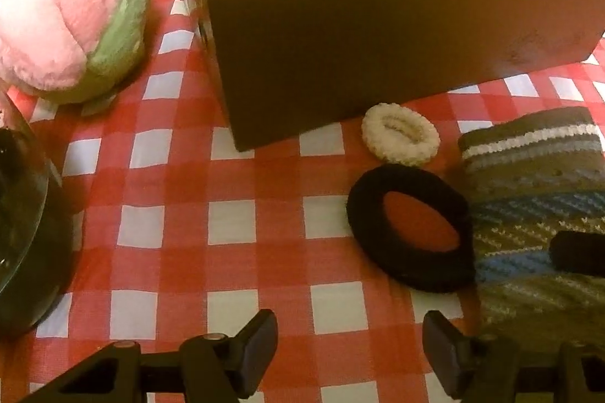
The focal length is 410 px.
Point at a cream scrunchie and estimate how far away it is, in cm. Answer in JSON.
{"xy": [399, 132], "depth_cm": 25.8}
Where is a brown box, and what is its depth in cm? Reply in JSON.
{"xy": [407, 29], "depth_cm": 21.4}
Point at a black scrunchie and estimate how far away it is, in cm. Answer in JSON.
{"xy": [410, 227], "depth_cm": 23.3}
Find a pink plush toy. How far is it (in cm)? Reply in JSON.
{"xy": [33, 0], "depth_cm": 15.0}
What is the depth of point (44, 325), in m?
0.184
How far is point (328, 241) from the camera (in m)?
0.230
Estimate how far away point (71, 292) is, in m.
0.195
